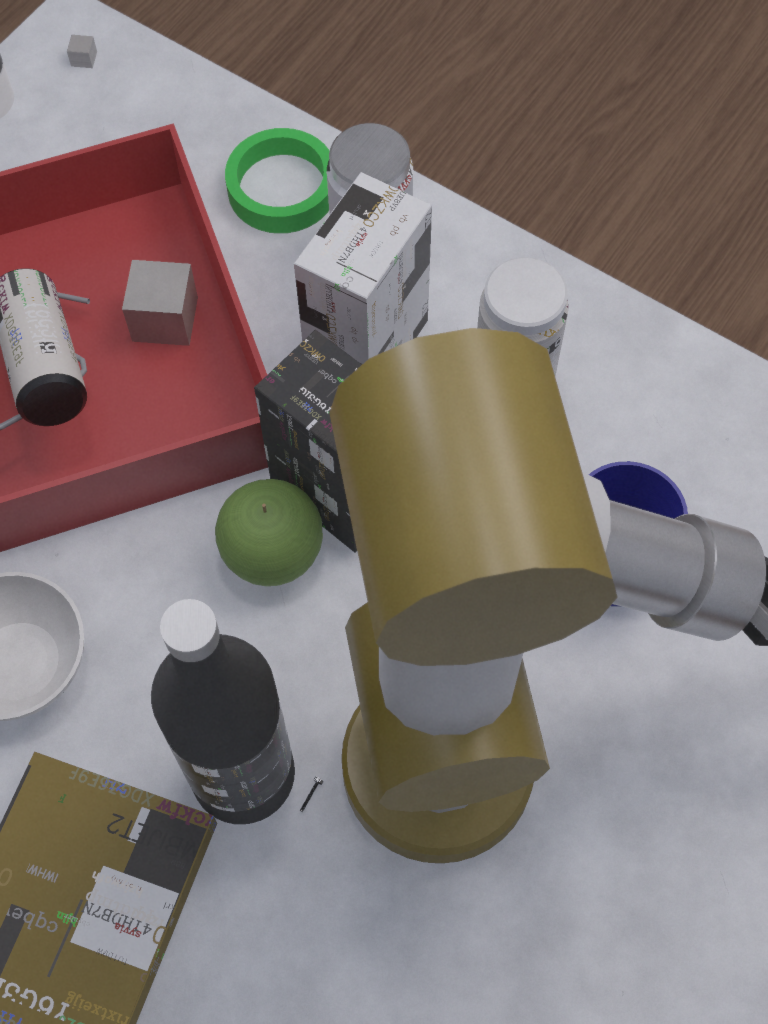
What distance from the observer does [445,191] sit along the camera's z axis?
125.3cm

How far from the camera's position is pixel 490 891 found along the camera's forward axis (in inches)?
39.04

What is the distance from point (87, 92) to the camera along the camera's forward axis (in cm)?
130.5

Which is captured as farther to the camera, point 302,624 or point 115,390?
point 115,390

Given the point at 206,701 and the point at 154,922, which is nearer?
the point at 206,701

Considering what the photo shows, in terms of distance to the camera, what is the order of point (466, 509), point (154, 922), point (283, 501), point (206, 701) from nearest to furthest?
point (466, 509) → point (206, 701) → point (154, 922) → point (283, 501)

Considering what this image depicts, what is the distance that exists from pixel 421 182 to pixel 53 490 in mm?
444

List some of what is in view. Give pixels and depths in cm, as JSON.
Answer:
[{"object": "bottle", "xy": [221, 717], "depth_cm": 82.6}, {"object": "box", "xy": [367, 270], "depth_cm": 102.7}]

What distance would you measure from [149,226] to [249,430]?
10.56 inches

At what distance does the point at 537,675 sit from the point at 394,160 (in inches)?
16.46

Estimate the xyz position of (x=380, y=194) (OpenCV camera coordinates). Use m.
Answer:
(-0.003, -0.237, 1.057)

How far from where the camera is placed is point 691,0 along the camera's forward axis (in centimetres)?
231.2

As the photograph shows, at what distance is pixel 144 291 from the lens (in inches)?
45.21

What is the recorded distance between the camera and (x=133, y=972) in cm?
94.7

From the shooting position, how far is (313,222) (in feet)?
4.055

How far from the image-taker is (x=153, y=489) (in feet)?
3.619

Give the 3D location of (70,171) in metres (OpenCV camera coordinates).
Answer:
(-0.265, -0.288, 1.194)

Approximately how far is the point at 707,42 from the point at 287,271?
4.374 feet
